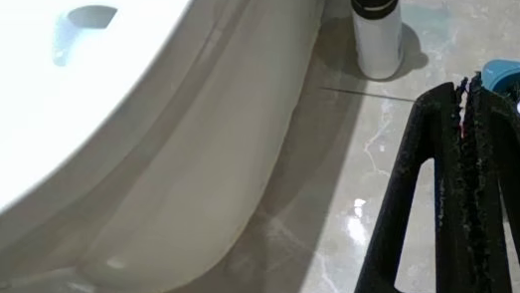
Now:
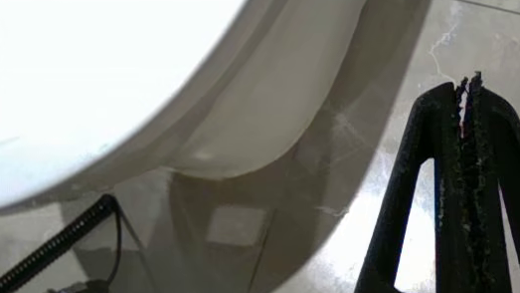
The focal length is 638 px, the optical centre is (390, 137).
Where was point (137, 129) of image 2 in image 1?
[33, 190]
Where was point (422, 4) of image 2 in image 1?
[352, 104]
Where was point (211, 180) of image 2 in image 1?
out of view
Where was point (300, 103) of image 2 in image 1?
[230, 205]
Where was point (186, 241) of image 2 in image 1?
out of view
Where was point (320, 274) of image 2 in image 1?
out of view
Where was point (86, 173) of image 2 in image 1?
out of view
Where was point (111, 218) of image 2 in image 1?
out of view
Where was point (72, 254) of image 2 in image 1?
out of view
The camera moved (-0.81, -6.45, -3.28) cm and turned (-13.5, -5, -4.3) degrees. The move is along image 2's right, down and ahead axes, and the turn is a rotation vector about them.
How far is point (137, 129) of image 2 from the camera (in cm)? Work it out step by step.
Same point in image 1: (33, 190)
Lens distortion: small
With the camera's turn undone = (33, 190) rotated by (13.5, 5, 4.3) degrees = (102, 16)
Parallax in y = 16 - 129 = -113 px
Pixels from centre = 16 - 137 = -121 px
Depth = (focal length * move down - pixels from centre * move ahead) / parallax = (638 * (-6.45) - (-121) * (-3.28)) / (-113) = (-4115.1 - 396.88) / (-113) = -4511.98 / (-113) = 39.9 cm
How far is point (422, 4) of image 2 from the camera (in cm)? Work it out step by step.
Same point in image 1: (352, 104)
Lens distortion: small
With the camera's turn undone = (352, 104) rotated by (13.5, 5, 4.3) degrees = (416, -52)
Parallax in y = -52 - 4 = -56 px
Pixels from centre = -52 - 137 = -189 px
Depth = (focal length * move down - pixels from centre * move ahead) / parallax = (638 * (-6.45) - (-189) * (-3.28)) / (-56) = (-4115.1 - 619.92) / (-56) = -4735.02 / (-56) = 84.6 cm
